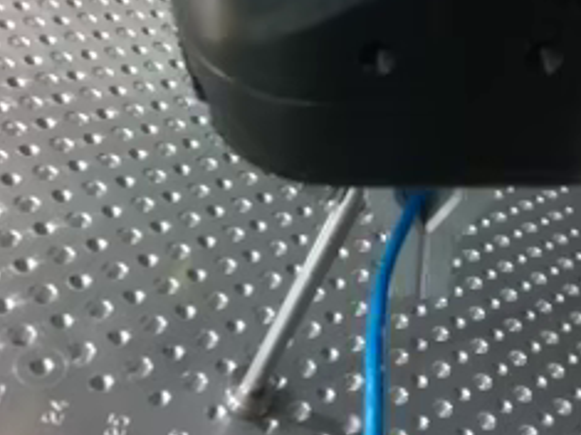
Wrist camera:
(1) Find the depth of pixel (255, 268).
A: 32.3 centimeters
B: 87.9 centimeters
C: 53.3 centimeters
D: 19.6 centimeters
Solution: A
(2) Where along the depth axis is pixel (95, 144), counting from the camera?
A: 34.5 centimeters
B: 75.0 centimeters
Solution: A
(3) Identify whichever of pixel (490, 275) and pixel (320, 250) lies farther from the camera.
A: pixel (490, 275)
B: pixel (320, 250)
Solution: A
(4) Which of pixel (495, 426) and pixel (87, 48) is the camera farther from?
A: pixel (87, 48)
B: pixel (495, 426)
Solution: A
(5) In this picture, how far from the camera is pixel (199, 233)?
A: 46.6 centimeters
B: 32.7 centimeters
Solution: B
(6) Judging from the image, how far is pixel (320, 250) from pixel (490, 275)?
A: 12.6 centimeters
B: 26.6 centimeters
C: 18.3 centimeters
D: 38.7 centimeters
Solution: C
